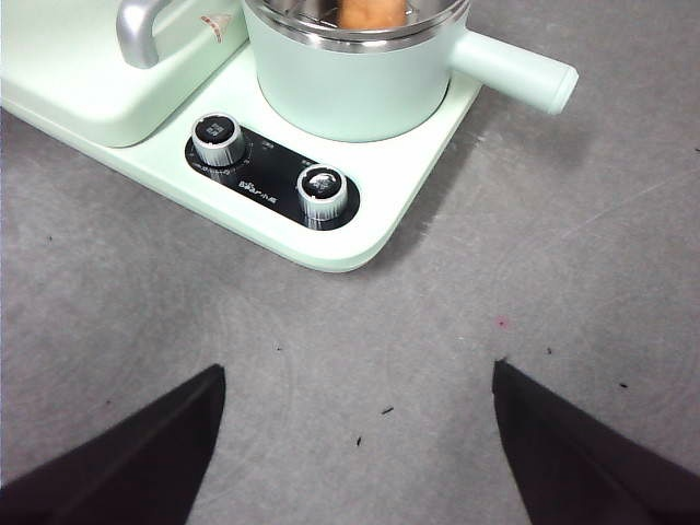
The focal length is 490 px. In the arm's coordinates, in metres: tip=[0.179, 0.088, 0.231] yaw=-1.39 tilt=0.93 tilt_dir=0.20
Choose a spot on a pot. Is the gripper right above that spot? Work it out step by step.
Pot: pixel (343, 84)
Going straight down, the gripper lands at: (364, 492)
Error right in the image ≈ -0.013 m
Error up in the image ≈ 0.224 m
Image right, in the arm's axes = (cos(yaw), sin(yaw)) = (cos(-1.39), sin(-1.39)) = (0.180, -0.984)
Image up, in the arm's axes = (-sin(yaw), cos(yaw)) = (0.984, 0.180)
Move = error right · image right + error up · image up = -0.013 · (0.180, -0.984) + 0.224 · (0.984, 0.180) = (0.218, 0.053) m
Target = tip + move = (0.179, 0.088) + (0.218, 0.053) = (0.397, 0.141) m
Length of the move = √(0.218² + 0.053²) = 0.224 m
Lined up (within 0.02 m)? 0.224 ≥ 0.02, so no
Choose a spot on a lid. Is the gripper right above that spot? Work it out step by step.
Lid: pixel (69, 77)
Going straight down, the gripper lands at: (364, 492)
Error right in the image ≈ -0.203 m
Error up in the image ≈ 0.248 m
Image right, in the arm's axes = (cos(yaw), sin(yaw)) = (cos(-1.39), sin(-1.39)) = (0.180, -0.984)
Image up, in the arm's axes = (-sin(yaw), cos(yaw)) = (0.984, 0.180)
Move = error right · image right + error up · image up = -0.203 · (0.180, -0.984) + 0.248 · (0.984, 0.180) = (0.207, 0.244) m
Target = tip + move = (0.179, 0.088) + (0.207, 0.244) = (0.386, 0.332) m
Length of the move = √(0.207² + 0.244²) = 0.320 m
Lined up (within 0.02 m)? 0.320 ≥ 0.02, so no
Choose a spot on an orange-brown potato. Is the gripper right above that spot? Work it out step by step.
Orange-brown potato: pixel (370, 16)
Going straight down, the gripper lands at: (364, 492)
Error right in the image ≈ 0.004 m
Error up in the image ≈ 0.263 m
Image right, in the arm's axes = (cos(yaw), sin(yaw)) = (cos(-1.39), sin(-1.39)) = (0.180, -0.984)
Image up, in the arm's axes = (-sin(yaw), cos(yaw)) = (0.984, 0.180)
Move = error right · image right + error up · image up = 0.004 · (0.180, -0.984) + 0.263 · (0.984, 0.180) = (0.260, 0.043) m
Target = tip + move = (0.179, 0.088) + (0.260, 0.043) = (0.439, 0.131) m
Length of the move = √(0.260² + 0.043²) = 0.264 m
Lined up (within 0.02 m)? 0.264 ≥ 0.02, so no
